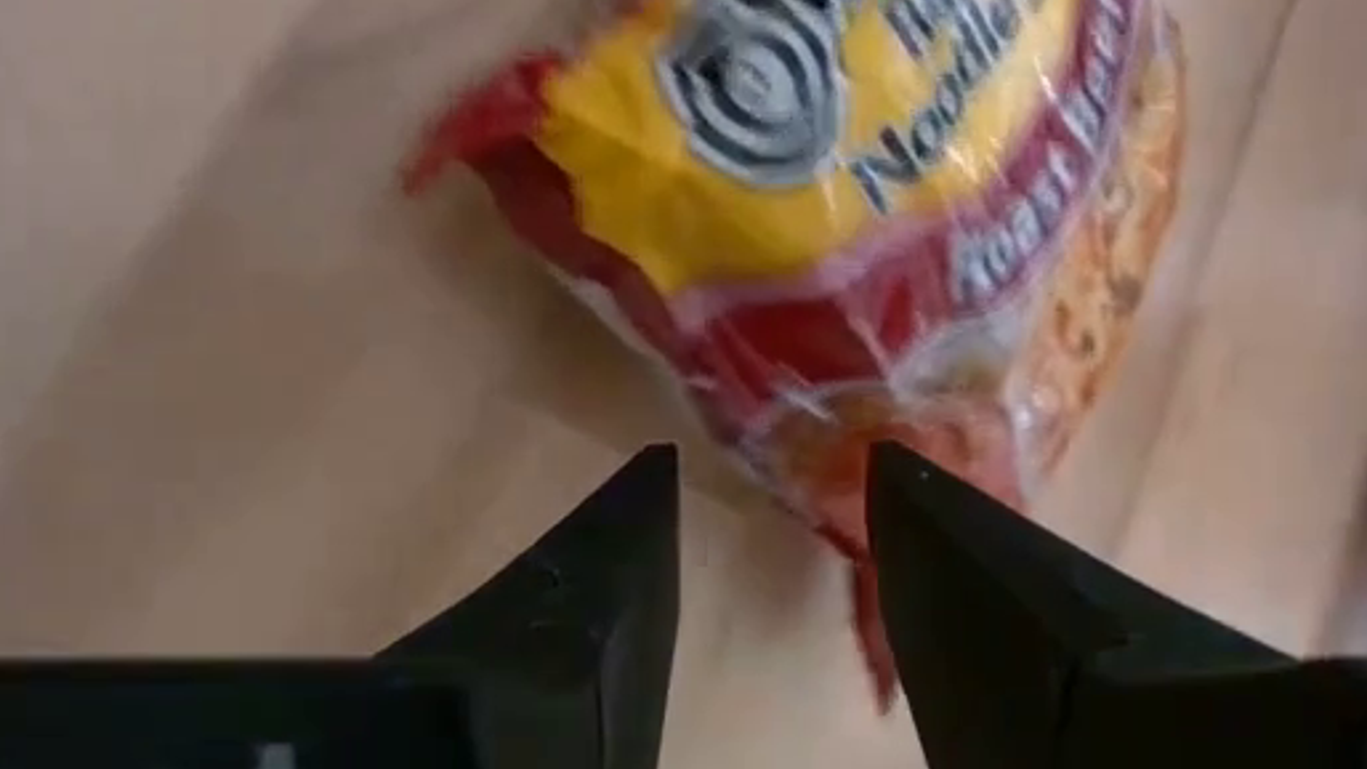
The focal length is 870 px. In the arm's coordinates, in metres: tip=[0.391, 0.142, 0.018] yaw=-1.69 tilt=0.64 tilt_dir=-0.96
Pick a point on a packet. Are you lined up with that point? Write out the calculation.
Packet: pixel (828, 160)
Going straight down, the gripper lands at: (787, 474)
Error right in the image ~ -0.002 m
Error up in the image ~ 0.038 m
Image right, in the arm's axes = (cos(yaw), sin(yaw)) = (cos(-1.69), sin(-1.69)) = (-0.119, -0.993)
Image up, in the arm's axes = (-sin(yaw), cos(yaw)) = (0.993, -0.119)
Move = error right * image right + error up * image up = -0.002 * (-0.119, -0.993) + 0.038 * (0.993, -0.119) = (0.038, -0.003) m
New position = tip + move = (0.391, 0.142) + (0.038, -0.003) = (0.429, 0.139) m
Distance to move = sqrt(0.038**2 + (-0.003)**2) = 0.038 m
Lined up (within 0.02 m)? 0.038 >= 0.02, so no
